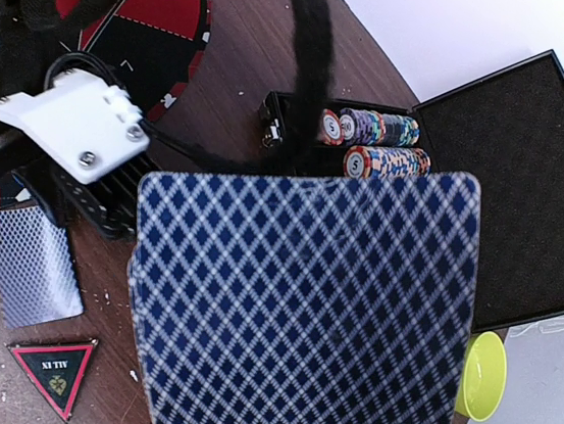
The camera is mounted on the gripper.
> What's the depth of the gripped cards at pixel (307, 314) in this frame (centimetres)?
The depth is 5.8 centimetres.
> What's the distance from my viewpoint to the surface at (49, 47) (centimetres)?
Approximately 13.0 centimetres.
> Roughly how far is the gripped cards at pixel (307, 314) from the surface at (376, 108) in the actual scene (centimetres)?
36.7 centimetres or so.
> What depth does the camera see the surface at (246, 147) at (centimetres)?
The depth is 31.8 centimetres.
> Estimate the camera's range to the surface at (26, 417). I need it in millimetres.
169 millimetres, roughly.
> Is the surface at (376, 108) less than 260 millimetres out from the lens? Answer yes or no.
No.
